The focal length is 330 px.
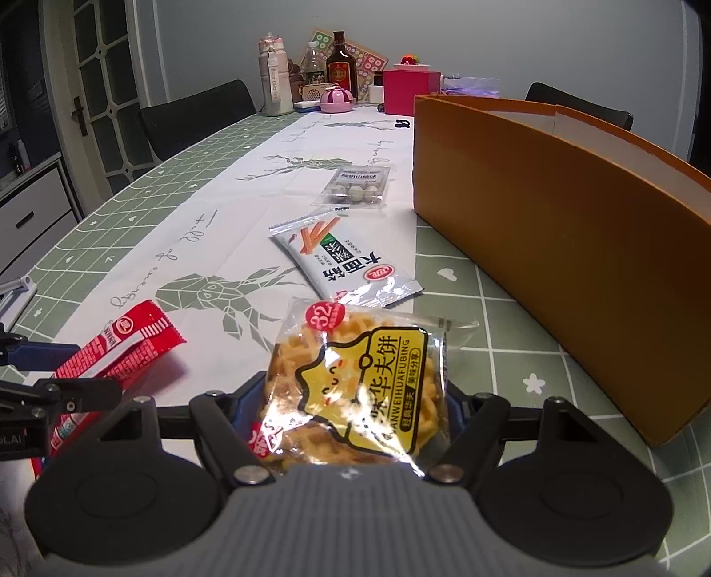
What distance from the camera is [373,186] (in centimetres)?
33.1

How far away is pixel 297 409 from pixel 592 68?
1285 millimetres

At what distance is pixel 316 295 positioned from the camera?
228 mm

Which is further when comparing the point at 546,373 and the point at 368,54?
the point at 368,54

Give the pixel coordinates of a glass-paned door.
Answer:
(111, 84)

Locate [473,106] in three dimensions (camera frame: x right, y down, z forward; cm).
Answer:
(11.6, -18.5, 26.4)

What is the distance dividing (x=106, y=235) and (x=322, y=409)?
0.408m

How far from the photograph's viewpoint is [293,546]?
0.126 ft

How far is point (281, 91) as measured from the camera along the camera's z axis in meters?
0.771

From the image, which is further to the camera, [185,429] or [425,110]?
[425,110]

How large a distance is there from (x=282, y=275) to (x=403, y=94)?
2.183 ft

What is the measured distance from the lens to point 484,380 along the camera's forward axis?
168 millimetres

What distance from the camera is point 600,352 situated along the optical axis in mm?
149

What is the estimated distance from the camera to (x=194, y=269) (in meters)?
0.264

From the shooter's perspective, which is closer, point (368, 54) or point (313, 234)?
point (313, 234)

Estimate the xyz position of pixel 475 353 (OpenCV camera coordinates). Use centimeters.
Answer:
(7.2, 3.1, 18.2)

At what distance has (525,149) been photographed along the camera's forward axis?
0.529ft

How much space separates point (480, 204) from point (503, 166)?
0.038 m
